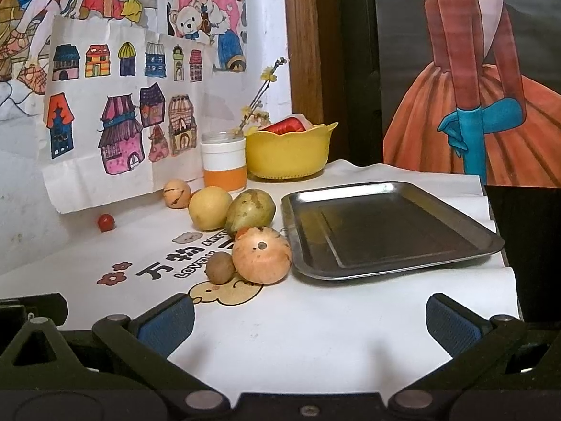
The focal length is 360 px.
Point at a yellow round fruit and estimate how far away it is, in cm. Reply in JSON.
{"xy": [210, 207], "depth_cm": 43.3}
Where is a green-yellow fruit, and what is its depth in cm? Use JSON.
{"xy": [251, 210], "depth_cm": 40.3}
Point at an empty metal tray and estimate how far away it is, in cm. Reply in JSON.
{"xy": [395, 263], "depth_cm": 30.0}
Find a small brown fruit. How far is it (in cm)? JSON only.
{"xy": [220, 267], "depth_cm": 30.5}
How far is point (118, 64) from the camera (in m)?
0.433
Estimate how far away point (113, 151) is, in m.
0.455
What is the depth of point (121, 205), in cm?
48.0
